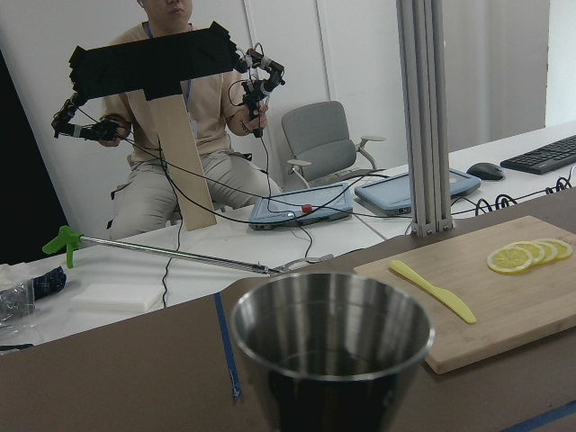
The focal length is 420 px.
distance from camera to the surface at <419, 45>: 24.7 in.
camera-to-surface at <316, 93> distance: 102.3 in.
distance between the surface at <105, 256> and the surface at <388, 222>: 31.4 in.
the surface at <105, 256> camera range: 47.3 in.
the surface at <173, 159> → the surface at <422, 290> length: 33.6 in.
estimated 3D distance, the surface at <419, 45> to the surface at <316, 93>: 80.3 in.
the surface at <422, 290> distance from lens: 22.3 in.
